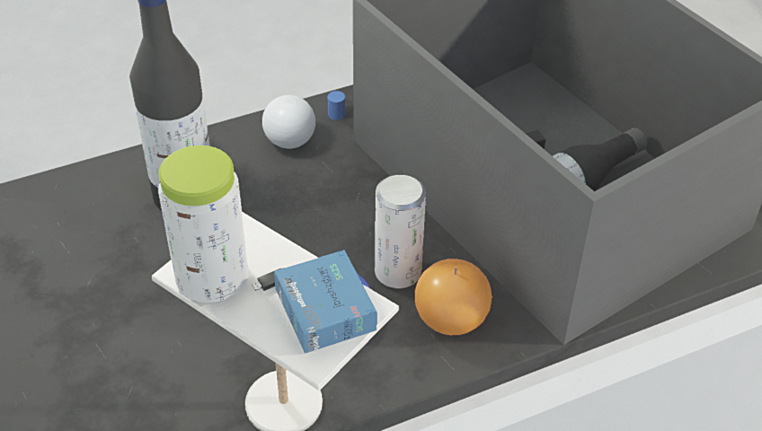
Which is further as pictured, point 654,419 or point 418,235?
point 418,235

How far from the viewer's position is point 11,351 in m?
1.19

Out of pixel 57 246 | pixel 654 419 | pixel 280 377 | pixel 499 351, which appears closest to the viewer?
pixel 654 419

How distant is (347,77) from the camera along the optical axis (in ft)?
9.54

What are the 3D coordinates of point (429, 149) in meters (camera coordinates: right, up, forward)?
(0.056, 0.075, 1.264)

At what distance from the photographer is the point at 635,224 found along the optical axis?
3.689ft

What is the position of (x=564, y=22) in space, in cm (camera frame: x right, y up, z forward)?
(23.8, 24.9, 143.7)

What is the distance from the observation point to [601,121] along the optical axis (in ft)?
4.75

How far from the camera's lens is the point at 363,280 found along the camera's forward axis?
122.7 centimetres

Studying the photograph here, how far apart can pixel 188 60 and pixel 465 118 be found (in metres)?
0.31

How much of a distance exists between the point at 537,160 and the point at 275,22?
6.840 feet

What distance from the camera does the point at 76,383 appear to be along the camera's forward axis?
1157mm

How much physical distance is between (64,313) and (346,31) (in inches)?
76.37

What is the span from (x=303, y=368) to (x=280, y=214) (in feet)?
1.33

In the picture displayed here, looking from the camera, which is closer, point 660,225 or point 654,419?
point 654,419

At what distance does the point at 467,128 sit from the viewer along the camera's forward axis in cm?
117.6

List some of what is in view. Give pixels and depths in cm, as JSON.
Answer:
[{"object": "can", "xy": [399, 231], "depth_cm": 117.8}, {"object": "ball", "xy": [288, 121], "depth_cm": 136.3}]

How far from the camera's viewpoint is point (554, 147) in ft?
4.64
